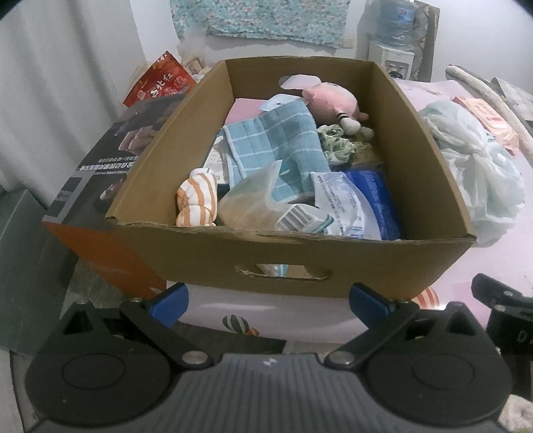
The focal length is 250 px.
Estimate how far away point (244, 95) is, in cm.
42.9
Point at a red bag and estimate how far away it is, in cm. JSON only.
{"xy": [165, 77], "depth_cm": 113.4}
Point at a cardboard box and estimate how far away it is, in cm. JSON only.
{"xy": [206, 256], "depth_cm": 18.9}
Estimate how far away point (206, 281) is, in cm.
23.8
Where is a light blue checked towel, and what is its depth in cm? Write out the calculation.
Position in the image: (283, 134)
Endpoints: (228, 173), (320, 144)
Span in pixels = √((320 − 228)² + (173 − 144)²) = 96 px
Real span ≈ 12.0 cm
Distance from the camera = focal length × real span ÷ span in pixels = 250 × 12.0 ÷ 96 = 31.2 cm
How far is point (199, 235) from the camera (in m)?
0.164
